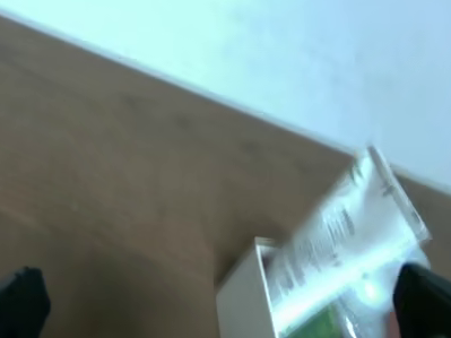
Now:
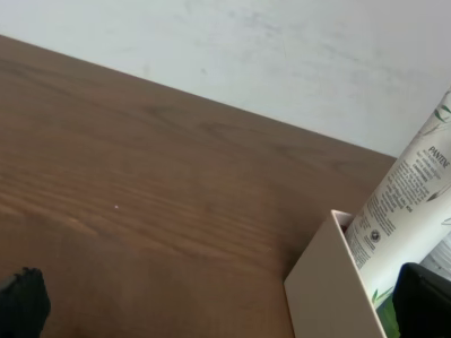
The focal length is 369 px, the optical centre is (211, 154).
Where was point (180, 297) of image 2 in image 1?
[119, 301]
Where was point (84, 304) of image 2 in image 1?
hidden
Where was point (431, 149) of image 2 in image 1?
[343, 212]
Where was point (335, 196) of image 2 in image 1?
[292, 203]
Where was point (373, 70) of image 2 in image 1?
[354, 79]
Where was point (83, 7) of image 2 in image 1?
out of view
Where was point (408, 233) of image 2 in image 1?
[312, 283]
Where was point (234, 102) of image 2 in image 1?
[214, 94]
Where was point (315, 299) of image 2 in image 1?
[236, 317]
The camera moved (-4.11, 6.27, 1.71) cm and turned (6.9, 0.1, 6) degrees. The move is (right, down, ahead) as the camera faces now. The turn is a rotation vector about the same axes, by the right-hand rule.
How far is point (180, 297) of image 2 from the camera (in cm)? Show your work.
In image 1: (119, 301)
Lens distortion: small
Corrected for the turn = (119, 301) rotated by (-6.9, -0.1, -6) degrees = (132, 365)
Shift in y = 365 - 297 = 68 px
Pixels from centre = 365 - 154 = 211 px
Depth = (focal length · move down - pixels from centre · move ahead) / shift = (369 · 6.27 - 211 · 1.71) / 68 = (2313.63 - 360.81) / 68 = 1952.82 / 68 = 28.7 cm
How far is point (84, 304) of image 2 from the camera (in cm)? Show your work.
In image 1: hidden, so can't triangulate
Estimated depth ≈ 25.9 cm
